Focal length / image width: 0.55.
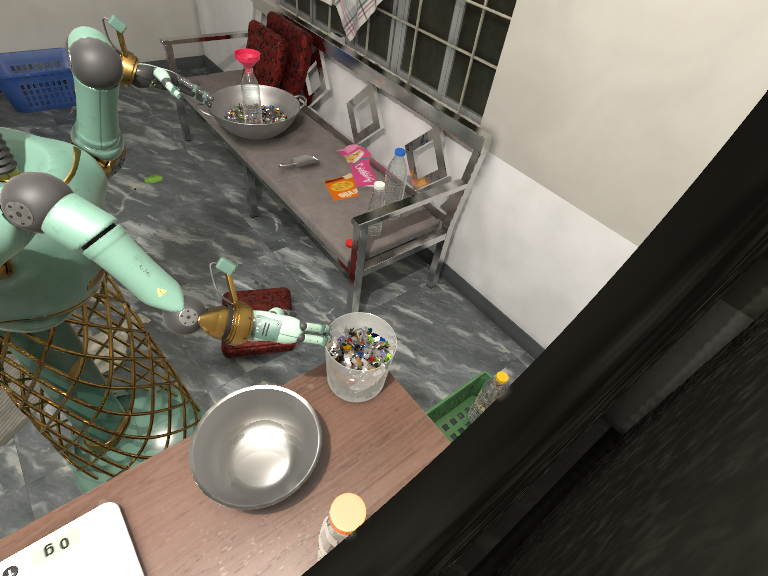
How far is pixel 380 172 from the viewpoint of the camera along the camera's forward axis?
2416 millimetres

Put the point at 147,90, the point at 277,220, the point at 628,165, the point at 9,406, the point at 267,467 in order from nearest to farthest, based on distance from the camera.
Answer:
the point at 267,467, the point at 628,165, the point at 9,406, the point at 277,220, the point at 147,90

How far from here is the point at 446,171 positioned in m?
1.900

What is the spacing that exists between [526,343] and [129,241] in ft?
5.880

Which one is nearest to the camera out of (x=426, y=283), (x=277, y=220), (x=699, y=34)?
(x=699, y=34)

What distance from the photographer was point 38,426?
3.647ft

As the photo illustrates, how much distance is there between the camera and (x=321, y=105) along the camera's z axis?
262.6 centimetres

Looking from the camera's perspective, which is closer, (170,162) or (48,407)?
(48,407)

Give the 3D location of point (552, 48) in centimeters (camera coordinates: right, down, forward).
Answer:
(54.9, -78.0, 141.7)

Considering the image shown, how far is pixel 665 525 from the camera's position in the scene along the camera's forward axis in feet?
1.305

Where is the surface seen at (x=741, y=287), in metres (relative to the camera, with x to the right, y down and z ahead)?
(1.031, -0.001, 1.255)

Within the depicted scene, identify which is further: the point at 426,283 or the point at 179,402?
the point at 426,283

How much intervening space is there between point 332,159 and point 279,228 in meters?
0.506

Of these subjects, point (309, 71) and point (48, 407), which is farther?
point (309, 71)

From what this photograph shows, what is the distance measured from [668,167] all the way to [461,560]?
1.376m

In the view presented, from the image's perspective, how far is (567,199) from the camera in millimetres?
1582

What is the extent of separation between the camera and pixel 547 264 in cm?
176.2

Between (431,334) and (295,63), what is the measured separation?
166.3 centimetres

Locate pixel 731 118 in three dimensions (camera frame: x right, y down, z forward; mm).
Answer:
(900, -439, 1127)

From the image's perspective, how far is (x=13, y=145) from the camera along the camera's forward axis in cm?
71.5

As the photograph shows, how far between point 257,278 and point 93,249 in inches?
65.09

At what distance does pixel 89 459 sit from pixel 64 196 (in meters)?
1.112

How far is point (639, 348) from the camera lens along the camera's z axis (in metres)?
0.073
